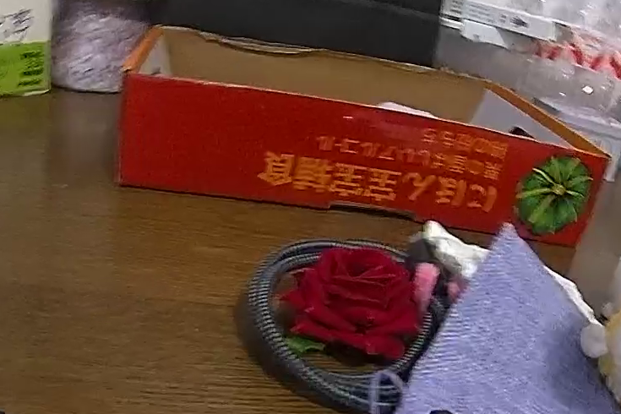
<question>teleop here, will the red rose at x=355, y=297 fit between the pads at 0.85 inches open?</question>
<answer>No</answer>
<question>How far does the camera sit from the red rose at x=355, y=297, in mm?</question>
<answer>241</answer>
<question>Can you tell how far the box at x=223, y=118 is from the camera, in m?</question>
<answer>0.358</answer>
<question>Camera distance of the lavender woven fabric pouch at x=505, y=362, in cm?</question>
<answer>22.1</answer>
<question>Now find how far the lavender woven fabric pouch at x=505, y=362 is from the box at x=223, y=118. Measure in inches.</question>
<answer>8.3</answer>
